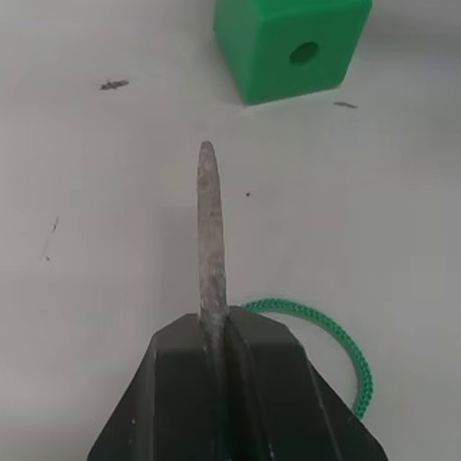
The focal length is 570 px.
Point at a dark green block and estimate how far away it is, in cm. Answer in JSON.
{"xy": [291, 19], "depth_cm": 13.6}
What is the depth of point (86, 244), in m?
0.141
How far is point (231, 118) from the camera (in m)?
0.160
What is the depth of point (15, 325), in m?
0.132
